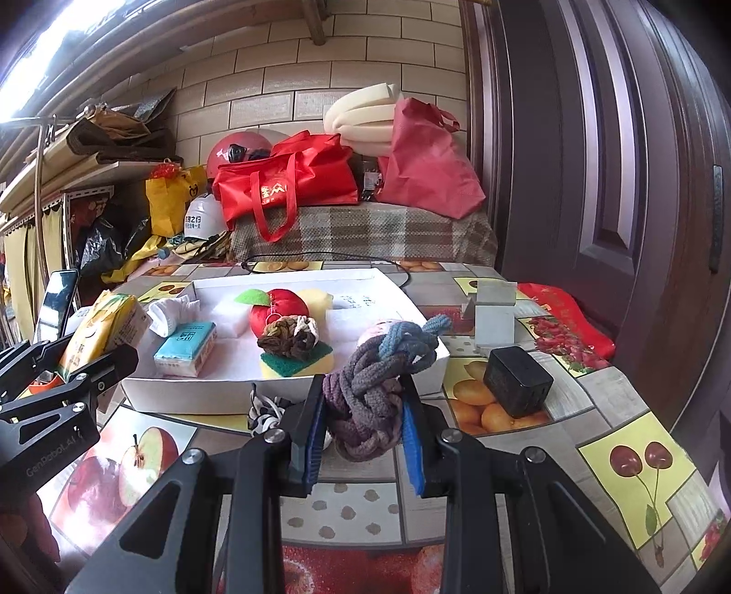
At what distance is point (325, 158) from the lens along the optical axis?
657mm

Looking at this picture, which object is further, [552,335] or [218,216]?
[218,216]

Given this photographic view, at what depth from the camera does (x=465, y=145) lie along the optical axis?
858mm

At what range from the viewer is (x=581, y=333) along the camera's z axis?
1.661 ft

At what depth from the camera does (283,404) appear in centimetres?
19.6

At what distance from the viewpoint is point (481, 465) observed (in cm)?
6.2

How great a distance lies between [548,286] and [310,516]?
80.8cm

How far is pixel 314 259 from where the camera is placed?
2.464 feet

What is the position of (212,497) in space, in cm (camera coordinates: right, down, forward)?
(-4.1, 5.2, 5.7)

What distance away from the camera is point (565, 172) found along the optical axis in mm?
579

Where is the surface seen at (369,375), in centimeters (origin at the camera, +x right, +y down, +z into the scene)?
(0.2, 2.4, 9.9)

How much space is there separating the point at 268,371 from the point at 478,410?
190mm

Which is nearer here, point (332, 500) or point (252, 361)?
point (332, 500)

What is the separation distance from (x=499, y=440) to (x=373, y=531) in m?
0.12

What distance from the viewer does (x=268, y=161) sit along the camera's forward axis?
0.66 meters

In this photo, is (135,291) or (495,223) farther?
(495,223)

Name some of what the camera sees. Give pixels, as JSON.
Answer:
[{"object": "white tray", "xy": [440, 365]}]

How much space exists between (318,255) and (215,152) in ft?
1.73
